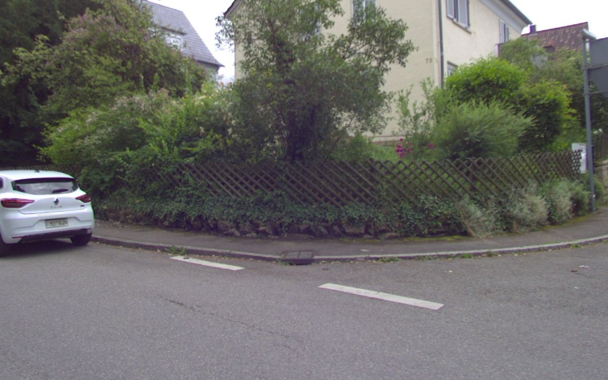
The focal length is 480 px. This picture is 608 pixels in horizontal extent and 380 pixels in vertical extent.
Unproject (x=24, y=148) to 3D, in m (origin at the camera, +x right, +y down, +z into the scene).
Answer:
(-10.32, -1.47, 16.87)

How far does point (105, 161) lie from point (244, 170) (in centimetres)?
424

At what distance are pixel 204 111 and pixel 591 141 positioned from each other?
10950 mm

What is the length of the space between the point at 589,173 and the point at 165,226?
1005cm

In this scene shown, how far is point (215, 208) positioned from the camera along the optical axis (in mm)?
9421

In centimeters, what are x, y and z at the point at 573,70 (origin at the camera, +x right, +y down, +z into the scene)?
(766, -335, 1434)

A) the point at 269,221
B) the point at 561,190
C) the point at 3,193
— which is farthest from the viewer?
the point at 561,190

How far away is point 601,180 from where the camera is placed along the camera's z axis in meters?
11.9

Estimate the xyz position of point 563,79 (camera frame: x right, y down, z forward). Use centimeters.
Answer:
(722, -303, 1403)

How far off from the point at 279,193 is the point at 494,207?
409cm

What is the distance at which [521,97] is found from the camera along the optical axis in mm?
12497

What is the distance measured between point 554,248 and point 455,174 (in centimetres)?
200

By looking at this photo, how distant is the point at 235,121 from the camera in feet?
32.5

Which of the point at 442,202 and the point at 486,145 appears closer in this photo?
the point at 442,202

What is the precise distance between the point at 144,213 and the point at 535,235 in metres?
7.83

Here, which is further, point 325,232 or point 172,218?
point 172,218

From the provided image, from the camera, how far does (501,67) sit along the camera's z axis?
13.1 meters

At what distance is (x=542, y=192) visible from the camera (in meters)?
10.2

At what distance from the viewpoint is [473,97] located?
13020 mm

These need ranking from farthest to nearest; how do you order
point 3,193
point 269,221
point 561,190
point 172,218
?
point 561,190
point 172,218
point 269,221
point 3,193

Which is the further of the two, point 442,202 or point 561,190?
point 561,190

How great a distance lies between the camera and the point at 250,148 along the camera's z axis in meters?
10.6

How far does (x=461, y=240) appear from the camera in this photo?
28.3ft
